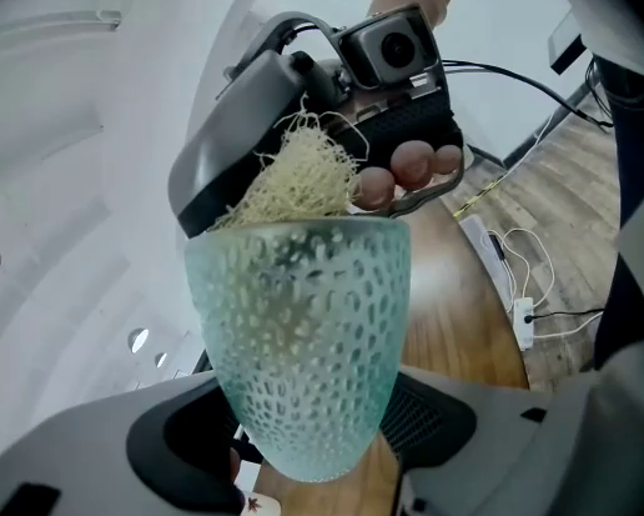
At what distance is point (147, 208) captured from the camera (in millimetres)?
1897

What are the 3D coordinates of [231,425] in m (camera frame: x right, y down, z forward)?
(-0.037, 0.070, 0.056)

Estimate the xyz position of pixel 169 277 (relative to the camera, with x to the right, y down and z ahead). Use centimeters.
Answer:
(-292.5, 32.9, 294.3)

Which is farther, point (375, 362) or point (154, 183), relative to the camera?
point (154, 183)

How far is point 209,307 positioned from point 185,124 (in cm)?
208.6

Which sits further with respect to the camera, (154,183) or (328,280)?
(154,183)

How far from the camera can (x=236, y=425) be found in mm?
59

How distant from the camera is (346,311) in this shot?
0.137 ft

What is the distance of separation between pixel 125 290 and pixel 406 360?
502.7 centimetres

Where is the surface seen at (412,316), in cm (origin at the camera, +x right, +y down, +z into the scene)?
(16.9, 10.5, 32.5)

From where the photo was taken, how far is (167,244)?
234.5cm

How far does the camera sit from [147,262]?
267.9cm

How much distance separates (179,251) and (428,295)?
126.15 inches

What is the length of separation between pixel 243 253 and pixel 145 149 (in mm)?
2548

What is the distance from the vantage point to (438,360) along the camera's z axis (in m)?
0.23

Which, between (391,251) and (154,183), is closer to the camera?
(391,251)

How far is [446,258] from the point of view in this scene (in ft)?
1.15

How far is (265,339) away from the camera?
0.137ft

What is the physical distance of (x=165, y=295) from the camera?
3.34m

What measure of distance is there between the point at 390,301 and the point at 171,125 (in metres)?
2.22

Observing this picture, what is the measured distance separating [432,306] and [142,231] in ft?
11.53
